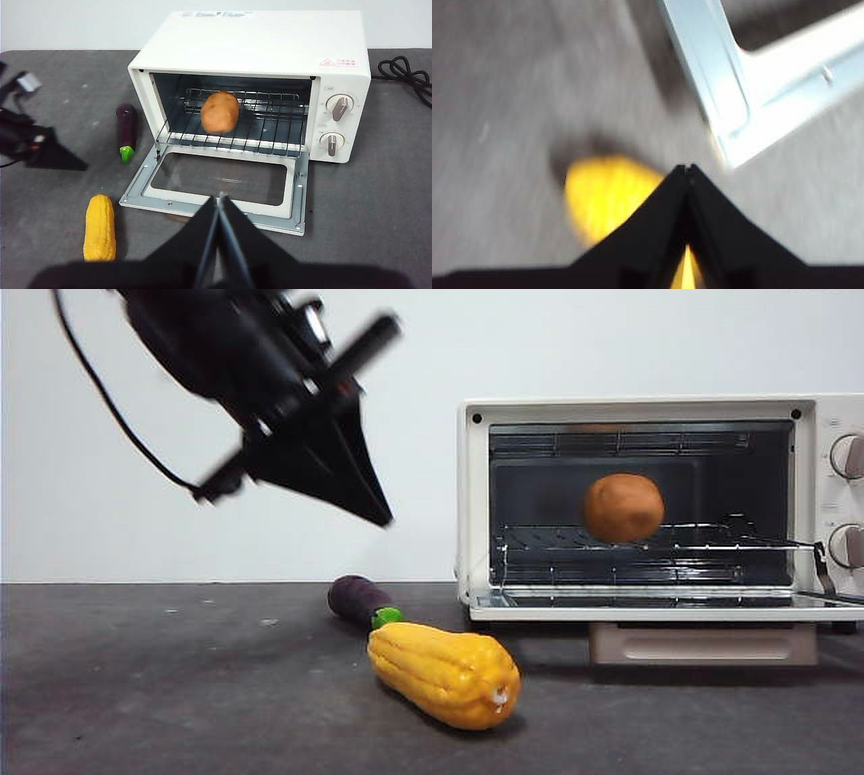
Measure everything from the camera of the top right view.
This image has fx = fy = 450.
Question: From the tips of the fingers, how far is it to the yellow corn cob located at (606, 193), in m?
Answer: 0.075 m.

